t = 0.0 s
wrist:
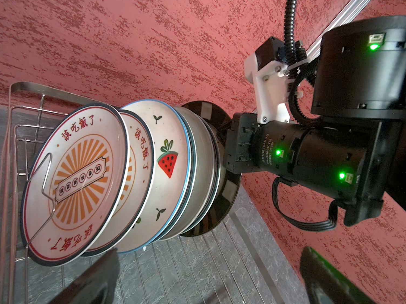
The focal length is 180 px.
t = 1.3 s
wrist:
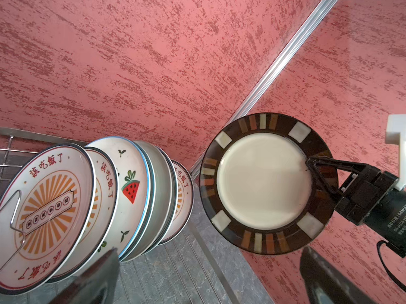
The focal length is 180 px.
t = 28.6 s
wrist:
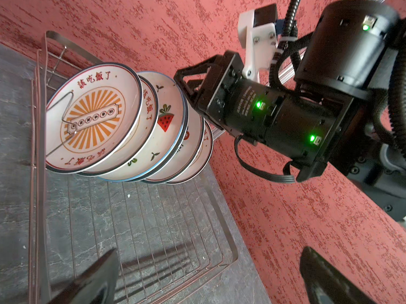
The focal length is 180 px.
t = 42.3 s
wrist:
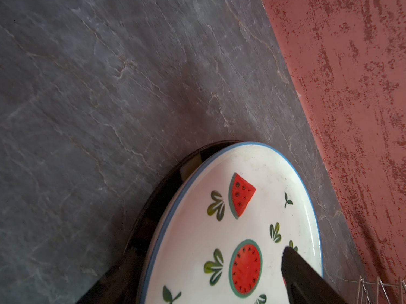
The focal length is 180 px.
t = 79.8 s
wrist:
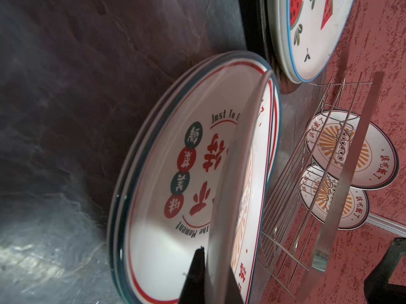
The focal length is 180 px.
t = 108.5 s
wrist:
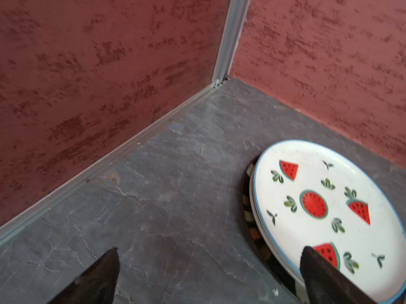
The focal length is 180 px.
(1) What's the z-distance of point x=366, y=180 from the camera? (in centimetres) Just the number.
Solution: 27.3
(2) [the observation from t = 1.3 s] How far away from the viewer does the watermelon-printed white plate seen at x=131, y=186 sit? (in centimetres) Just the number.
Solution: 29.7
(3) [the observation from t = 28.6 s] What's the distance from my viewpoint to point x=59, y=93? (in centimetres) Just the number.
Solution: 31.3
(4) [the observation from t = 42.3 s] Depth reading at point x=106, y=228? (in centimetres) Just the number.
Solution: 12.2
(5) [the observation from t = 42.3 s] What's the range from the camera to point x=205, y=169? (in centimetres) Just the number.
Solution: 12.5
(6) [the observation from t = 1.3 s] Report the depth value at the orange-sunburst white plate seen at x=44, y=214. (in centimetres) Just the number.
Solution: 25.8
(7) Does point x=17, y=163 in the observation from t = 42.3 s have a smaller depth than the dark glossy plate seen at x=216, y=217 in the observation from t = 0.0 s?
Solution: yep
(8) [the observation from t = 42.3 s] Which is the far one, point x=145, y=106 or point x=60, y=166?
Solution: point x=145, y=106
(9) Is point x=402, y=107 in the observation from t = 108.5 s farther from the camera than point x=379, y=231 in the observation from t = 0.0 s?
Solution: nope
